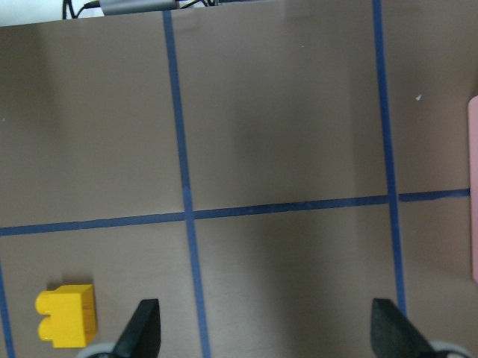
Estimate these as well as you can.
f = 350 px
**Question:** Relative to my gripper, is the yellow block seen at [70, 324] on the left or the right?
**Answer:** Left, judging by the image.

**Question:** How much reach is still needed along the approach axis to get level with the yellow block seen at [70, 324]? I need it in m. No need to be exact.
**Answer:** Something like 0.22 m.

